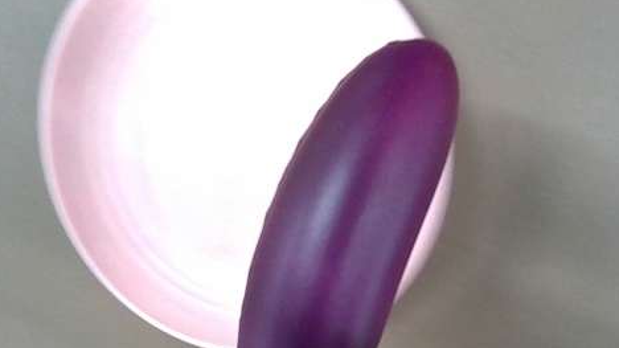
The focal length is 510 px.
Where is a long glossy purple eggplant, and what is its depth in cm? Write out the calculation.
Location: (360, 179)
Opposite edges: (254, 258), (393, 298)
Size in the image = sqrt((393 - 254)^2 + (298 - 258)^2) = 145 px
True size ≈ 3.7 cm
Depth = focal length * true size / size in the image = 510 * 3.7 / 145 = 13.0 cm
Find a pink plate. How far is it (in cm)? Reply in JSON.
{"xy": [201, 49], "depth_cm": 24.8}
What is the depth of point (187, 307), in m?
0.265
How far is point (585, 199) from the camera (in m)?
0.226
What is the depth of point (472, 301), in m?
0.248
